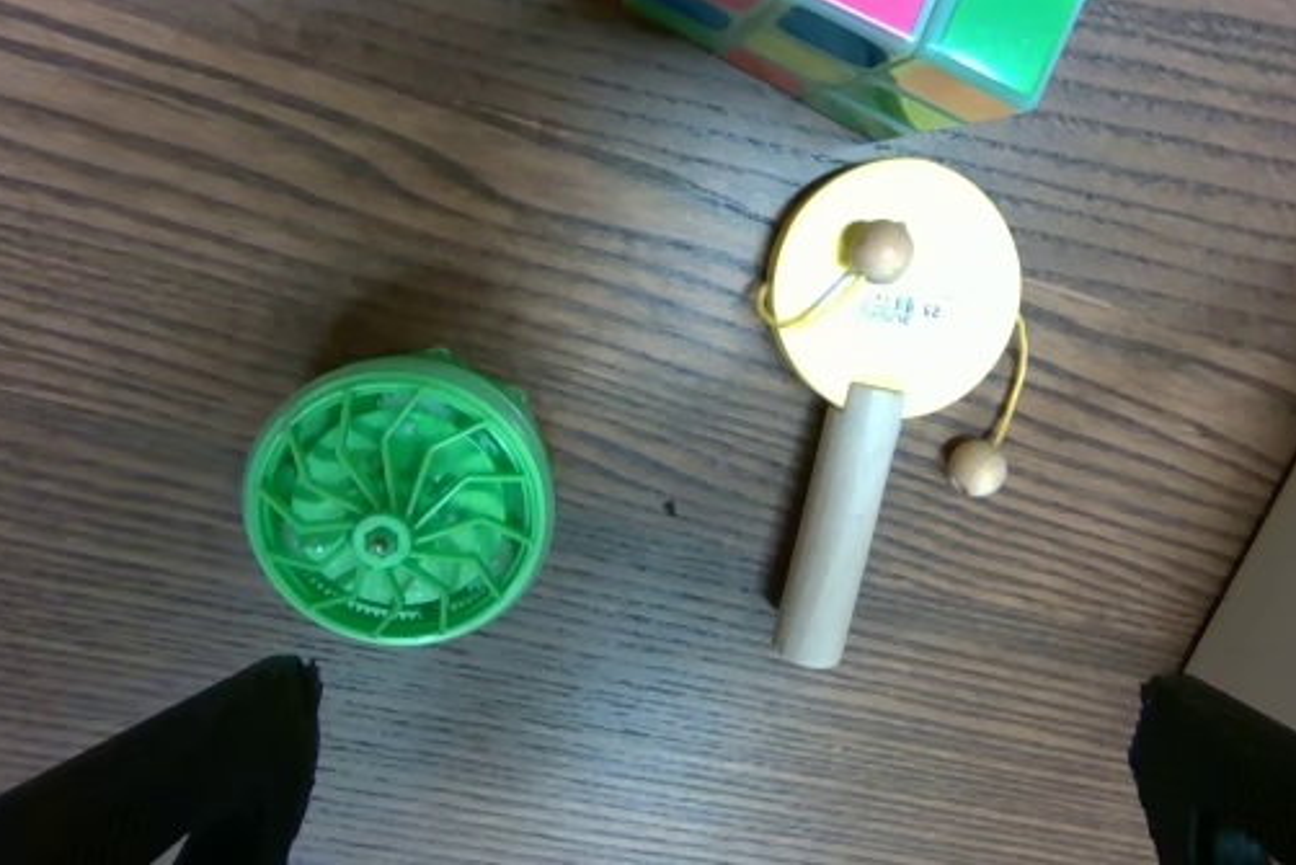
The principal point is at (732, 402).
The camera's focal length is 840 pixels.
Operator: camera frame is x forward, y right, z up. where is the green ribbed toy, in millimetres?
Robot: (140, -56, -17)
